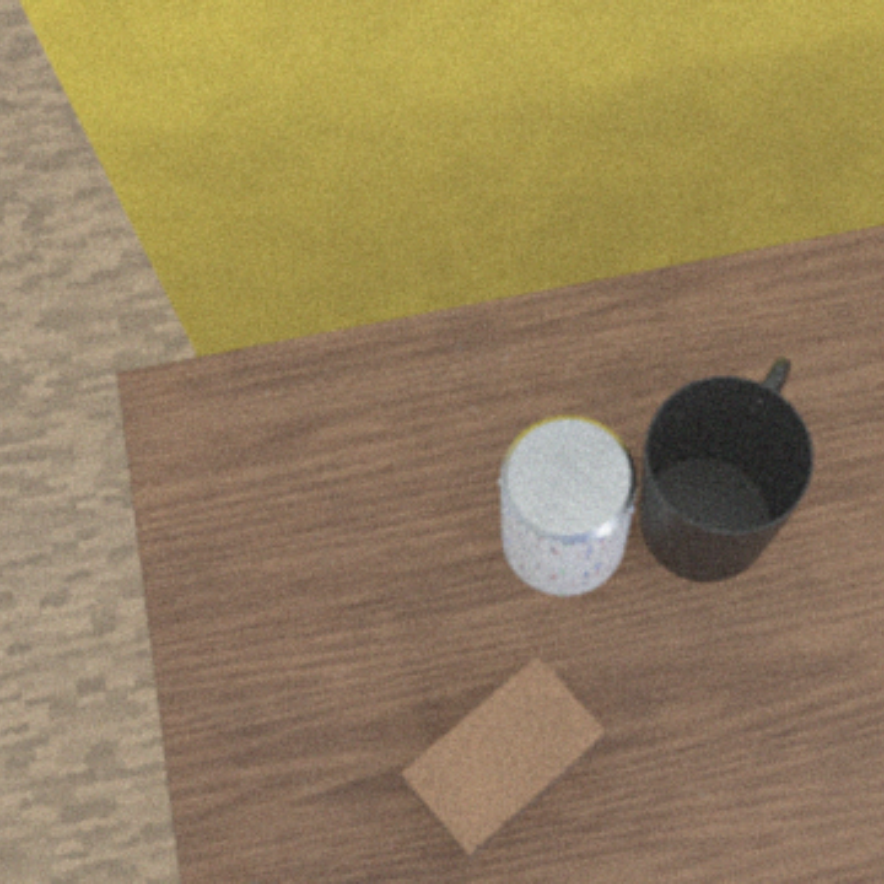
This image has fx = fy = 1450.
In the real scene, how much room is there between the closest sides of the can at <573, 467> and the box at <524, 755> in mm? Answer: 46
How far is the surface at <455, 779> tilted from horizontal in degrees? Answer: 0
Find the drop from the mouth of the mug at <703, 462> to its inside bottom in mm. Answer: 110
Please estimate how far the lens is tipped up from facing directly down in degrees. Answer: 22
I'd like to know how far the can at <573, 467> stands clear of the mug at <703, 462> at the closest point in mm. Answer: 5
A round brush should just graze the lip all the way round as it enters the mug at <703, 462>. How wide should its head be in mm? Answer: 89
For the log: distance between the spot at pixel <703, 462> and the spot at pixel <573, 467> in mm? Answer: 141
